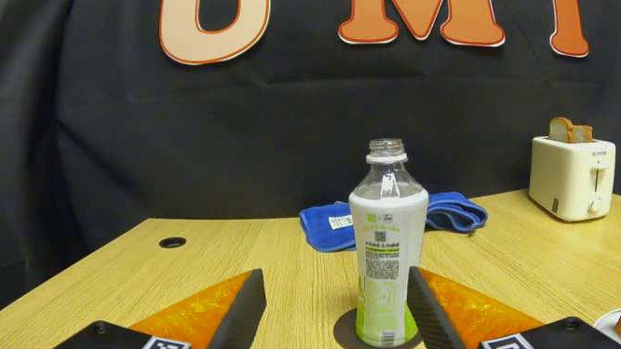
the spot at x=399, y=189 z distance from camera: 7.5 inches
estimated depth of the spot at x=513, y=83: 19.6 inches
the spot at x=259, y=43 camera distance: 20.1 inches
the spot at x=195, y=72 observed depth: 21.1 inches
depth to the spot at x=240, y=144: 22.6 inches
depth at the spot at x=578, y=95: 19.0 inches
the spot at x=91, y=42 z-depth: 20.4 inches
spatial distance the spot at x=240, y=144 to the spot at x=399, y=189: 17.2 inches
